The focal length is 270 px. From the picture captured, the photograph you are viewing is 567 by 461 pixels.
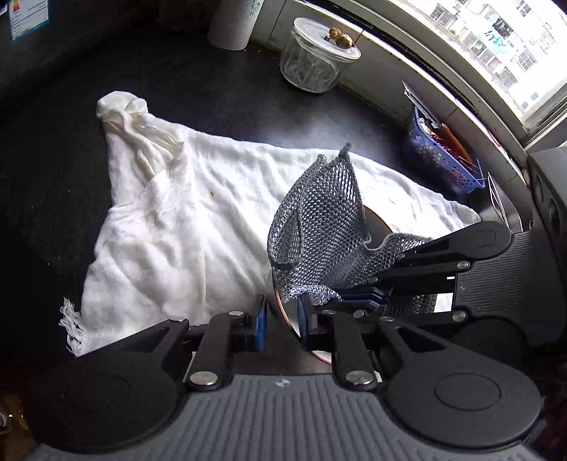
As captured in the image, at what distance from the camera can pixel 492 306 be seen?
9.6 centimetres

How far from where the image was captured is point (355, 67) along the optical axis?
34.8 centimetres

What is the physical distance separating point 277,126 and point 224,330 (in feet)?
0.807

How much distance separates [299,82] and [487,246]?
0.307 meters

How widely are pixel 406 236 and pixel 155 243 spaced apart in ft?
0.576

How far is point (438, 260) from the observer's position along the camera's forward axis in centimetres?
14.7

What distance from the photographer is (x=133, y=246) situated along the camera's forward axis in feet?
0.534

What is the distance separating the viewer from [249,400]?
0.053 metres

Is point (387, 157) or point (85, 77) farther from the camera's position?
point (387, 157)

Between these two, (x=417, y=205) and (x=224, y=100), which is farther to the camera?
(x=417, y=205)

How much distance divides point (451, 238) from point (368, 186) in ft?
0.483

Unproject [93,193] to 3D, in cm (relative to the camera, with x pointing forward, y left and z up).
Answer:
(17.4, 15.2, 3.4)

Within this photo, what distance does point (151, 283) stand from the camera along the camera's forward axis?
16.0 centimetres

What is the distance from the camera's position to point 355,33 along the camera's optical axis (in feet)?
0.994

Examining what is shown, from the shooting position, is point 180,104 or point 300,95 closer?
point 180,104

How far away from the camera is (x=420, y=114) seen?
0.339m

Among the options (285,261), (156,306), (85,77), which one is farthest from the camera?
(85,77)

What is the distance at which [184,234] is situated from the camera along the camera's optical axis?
0.181 meters

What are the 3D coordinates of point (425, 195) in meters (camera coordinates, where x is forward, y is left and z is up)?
(0.325, -0.199, 0.056)

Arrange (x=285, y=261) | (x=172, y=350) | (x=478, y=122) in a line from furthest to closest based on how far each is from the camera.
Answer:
1. (x=478, y=122)
2. (x=285, y=261)
3. (x=172, y=350)

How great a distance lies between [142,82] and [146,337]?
11.38 inches

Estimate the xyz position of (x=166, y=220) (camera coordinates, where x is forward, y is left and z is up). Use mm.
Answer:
(180, 84, 11)

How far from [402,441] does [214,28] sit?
44.5cm
